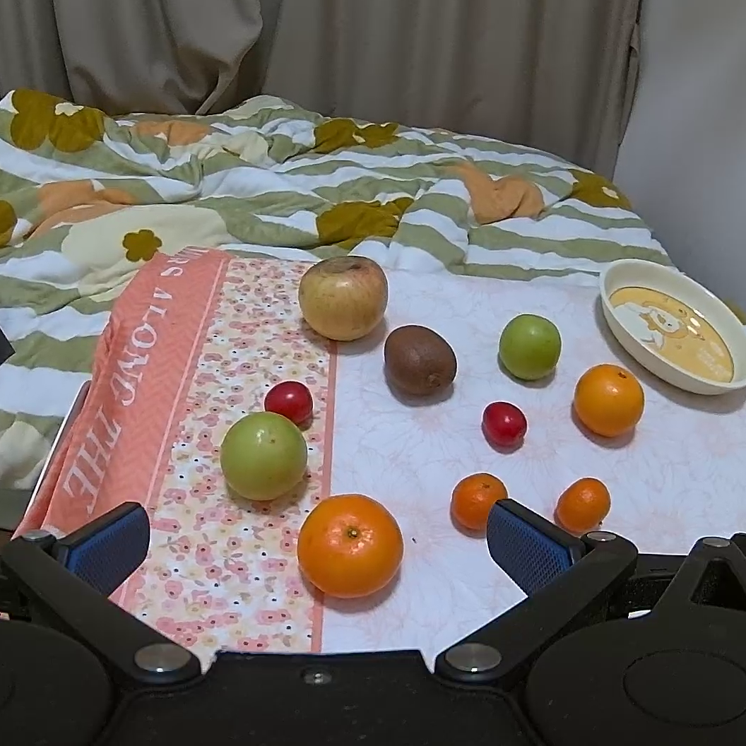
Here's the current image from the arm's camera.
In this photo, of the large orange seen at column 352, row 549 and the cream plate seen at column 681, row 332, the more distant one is the cream plate.
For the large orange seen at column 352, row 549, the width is 57 mm.
